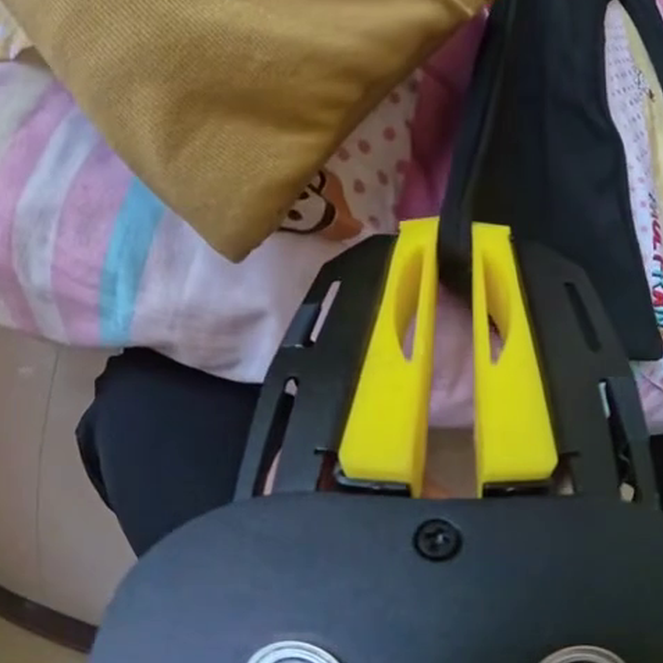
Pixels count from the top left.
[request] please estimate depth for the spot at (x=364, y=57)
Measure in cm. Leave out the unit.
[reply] 13.4
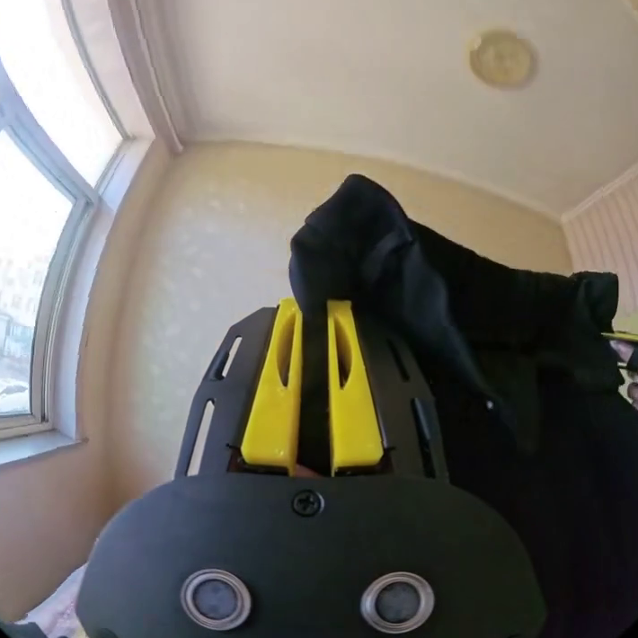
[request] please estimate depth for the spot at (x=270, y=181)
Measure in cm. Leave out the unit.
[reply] 166.8
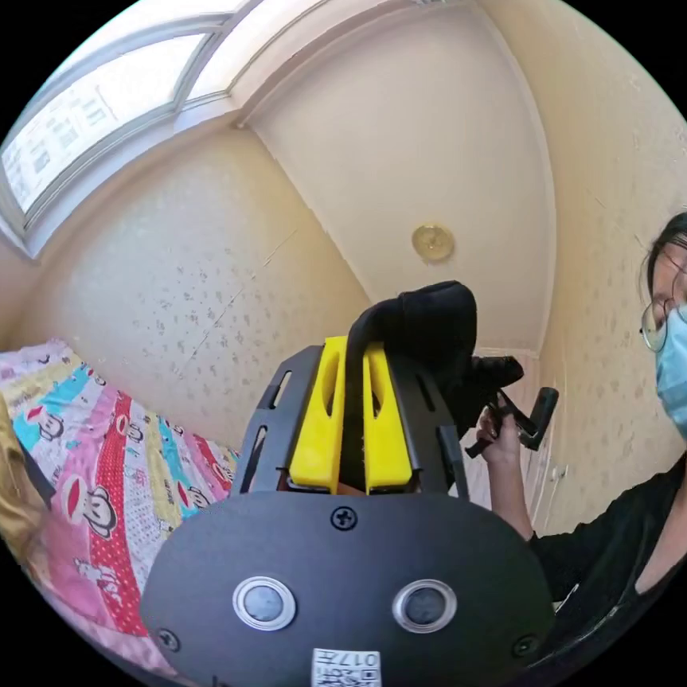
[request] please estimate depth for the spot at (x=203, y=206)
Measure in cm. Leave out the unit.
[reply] 151.7
